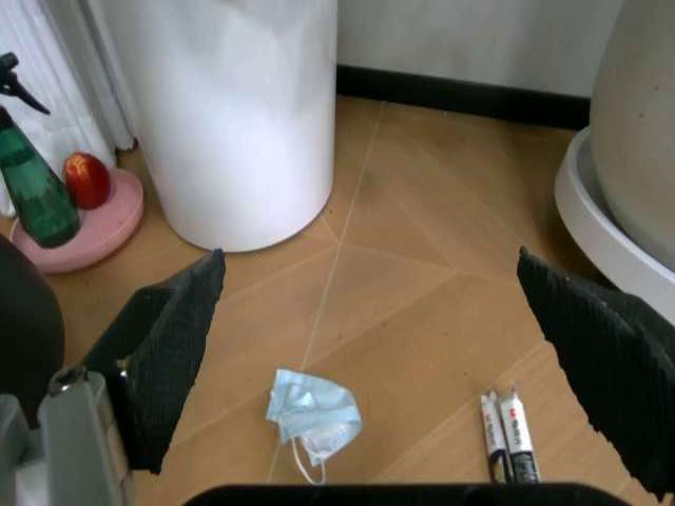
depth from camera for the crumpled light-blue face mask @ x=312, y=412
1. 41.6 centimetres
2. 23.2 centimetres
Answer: 1.
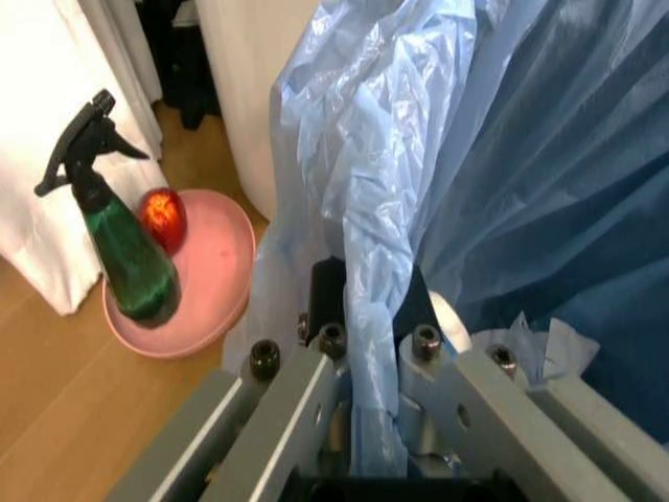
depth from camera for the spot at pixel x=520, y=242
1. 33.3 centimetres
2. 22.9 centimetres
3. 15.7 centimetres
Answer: 2.
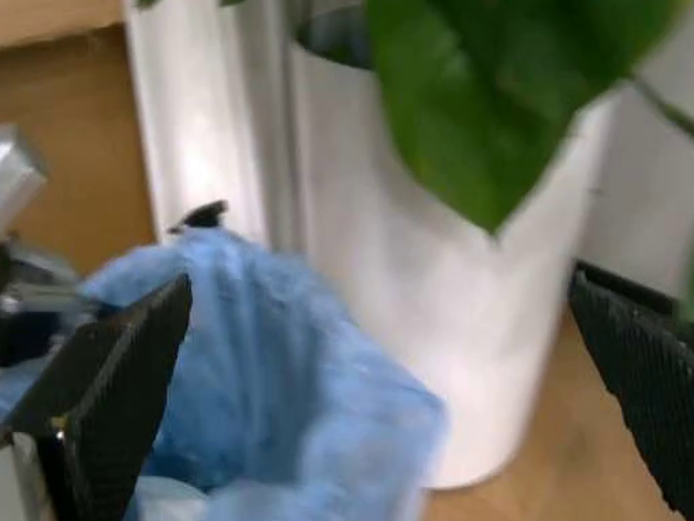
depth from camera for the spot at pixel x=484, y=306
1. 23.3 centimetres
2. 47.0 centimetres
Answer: 2.
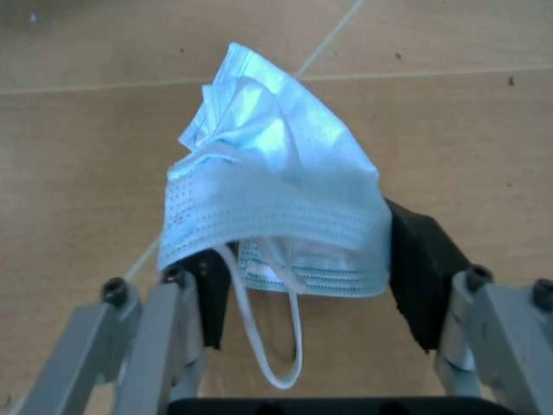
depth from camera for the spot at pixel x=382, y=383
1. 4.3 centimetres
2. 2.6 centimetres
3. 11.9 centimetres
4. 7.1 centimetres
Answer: 3.
